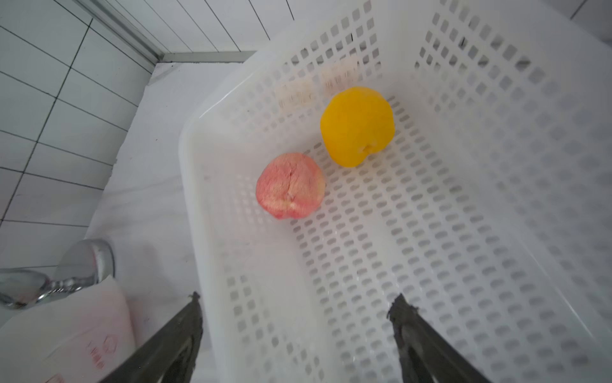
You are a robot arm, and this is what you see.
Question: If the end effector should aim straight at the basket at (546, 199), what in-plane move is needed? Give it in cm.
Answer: The offset is 20.9 centimetres to the right and 0.2 centimetres up.

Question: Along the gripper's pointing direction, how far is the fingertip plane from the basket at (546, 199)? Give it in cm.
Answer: Roughly 9.8 centimetres ahead of the tips.

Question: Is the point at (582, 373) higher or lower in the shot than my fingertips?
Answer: In the shot, the point at (582, 373) appears lower than the fingertips.

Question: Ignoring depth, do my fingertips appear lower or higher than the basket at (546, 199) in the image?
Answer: In the image, the fingertips appear lower than the basket at (546, 199).

